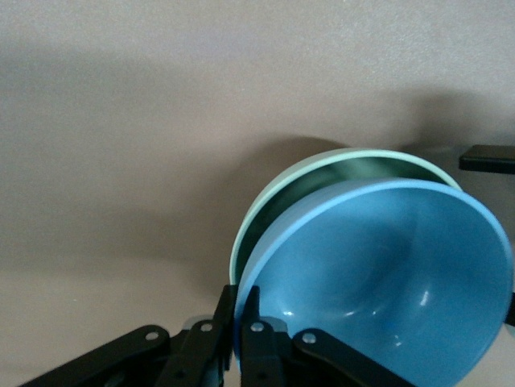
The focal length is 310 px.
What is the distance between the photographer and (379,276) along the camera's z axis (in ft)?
0.659

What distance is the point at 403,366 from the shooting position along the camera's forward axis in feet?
0.564

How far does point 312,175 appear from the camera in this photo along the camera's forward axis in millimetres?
192

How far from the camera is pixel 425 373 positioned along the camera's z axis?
0.537 ft

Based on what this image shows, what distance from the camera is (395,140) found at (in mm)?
197

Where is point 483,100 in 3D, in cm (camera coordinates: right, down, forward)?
(13.7, -5.9, 19.0)

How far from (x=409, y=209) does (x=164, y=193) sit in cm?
14.9

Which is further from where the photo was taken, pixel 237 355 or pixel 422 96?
pixel 422 96

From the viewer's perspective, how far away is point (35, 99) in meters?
0.174

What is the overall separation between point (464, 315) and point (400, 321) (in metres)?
0.035

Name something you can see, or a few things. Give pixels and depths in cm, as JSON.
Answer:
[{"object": "pale green bowl", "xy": [322, 166], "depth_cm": 17.8}, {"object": "blue bowl", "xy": [386, 274], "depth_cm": 20.0}]

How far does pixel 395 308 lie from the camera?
0.194 metres

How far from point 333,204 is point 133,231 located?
0.463 ft

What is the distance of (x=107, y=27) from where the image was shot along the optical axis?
162 mm

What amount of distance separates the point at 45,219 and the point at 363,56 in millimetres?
222

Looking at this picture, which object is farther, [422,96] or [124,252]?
[124,252]

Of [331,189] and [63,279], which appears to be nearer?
[331,189]

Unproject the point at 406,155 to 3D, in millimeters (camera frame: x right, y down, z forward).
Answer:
(84, -24, 178)
